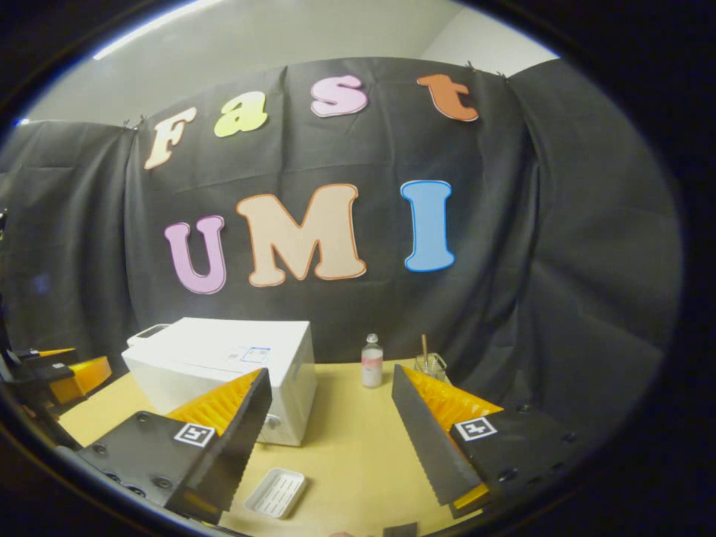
For this image, determine the depth of point (219, 412).
(A) 15.0 centimeters
(B) 7.7 centimeters
=> B
Is point (427, 358) further back in the scene than point (336, 349)?
(A) Yes
(B) No
=> B
Which one's nearer, point (289, 195) or point (269, 429)?
(A) point (269, 429)
(B) point (289, 195)
=> A
From where this photo was taken, how far away is point (378, 314)?
(A) 48.3 centimeters
(B) 74.0 centimeters
=> B
